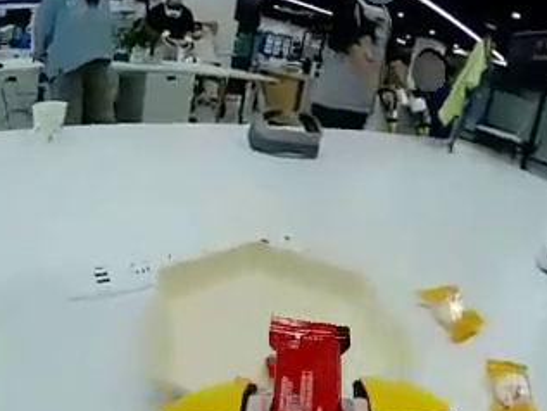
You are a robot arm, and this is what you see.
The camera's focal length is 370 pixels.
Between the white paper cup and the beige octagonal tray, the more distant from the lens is the white paper cup.
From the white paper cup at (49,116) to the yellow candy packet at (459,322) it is 72.4 cm.
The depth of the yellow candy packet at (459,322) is 33.5 cm.
